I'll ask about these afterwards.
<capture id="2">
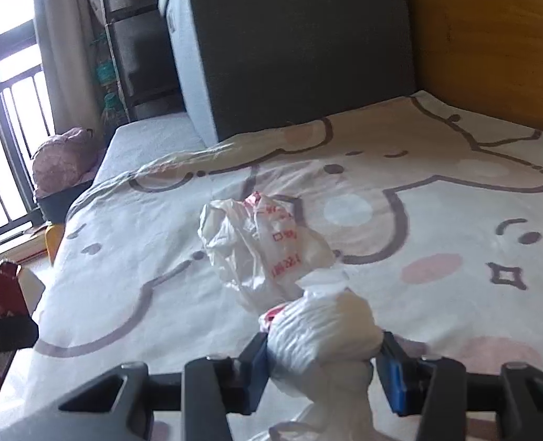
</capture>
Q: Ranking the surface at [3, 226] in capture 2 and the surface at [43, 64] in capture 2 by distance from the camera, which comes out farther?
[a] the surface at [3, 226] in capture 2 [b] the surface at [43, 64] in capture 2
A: a
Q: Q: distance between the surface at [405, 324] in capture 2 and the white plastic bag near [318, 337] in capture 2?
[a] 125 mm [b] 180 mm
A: a
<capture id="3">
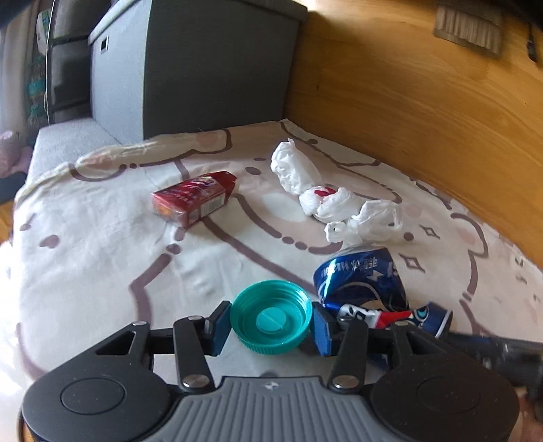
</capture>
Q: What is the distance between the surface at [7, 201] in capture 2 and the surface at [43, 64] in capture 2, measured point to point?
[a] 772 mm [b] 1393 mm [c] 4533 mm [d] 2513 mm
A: a
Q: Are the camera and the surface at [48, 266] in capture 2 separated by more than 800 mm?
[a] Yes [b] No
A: a
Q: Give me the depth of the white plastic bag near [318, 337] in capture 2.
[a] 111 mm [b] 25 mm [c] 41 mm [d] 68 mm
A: a
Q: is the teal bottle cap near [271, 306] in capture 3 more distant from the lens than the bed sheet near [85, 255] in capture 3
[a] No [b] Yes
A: a
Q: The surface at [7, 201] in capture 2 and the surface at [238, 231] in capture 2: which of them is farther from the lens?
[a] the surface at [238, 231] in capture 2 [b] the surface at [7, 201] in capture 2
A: b
